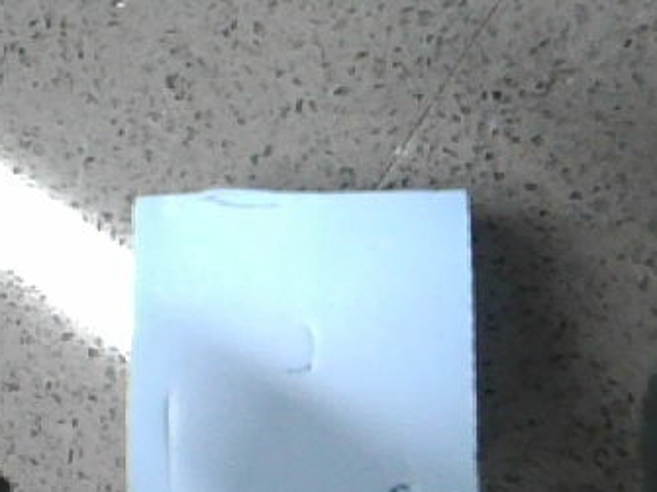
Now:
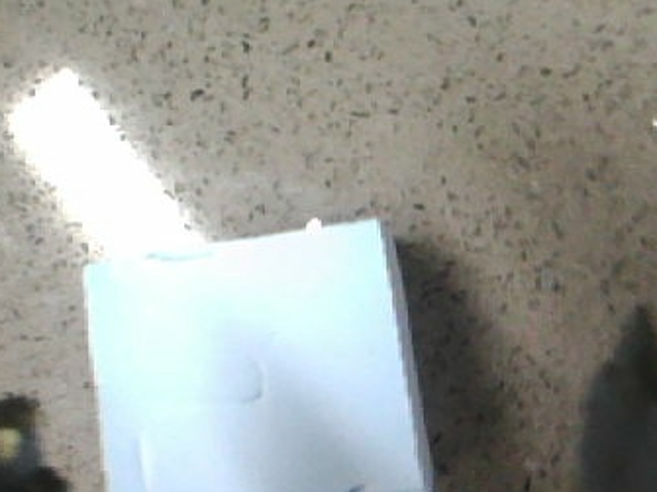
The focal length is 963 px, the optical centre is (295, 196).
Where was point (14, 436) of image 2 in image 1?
on the gripper
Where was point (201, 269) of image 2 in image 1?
moved
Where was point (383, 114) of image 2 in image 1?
out of view
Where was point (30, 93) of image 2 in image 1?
out of view
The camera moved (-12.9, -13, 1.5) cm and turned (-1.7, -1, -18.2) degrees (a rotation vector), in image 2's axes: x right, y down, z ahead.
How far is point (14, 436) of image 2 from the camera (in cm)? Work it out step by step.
Match in image 1: it moves with the camera, so can't triangulate
Depth ≈ 11.4 cm
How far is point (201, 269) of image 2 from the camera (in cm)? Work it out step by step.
Match in image 1: it moved, so can't triangulate
Depth ≈ 18.2 cm
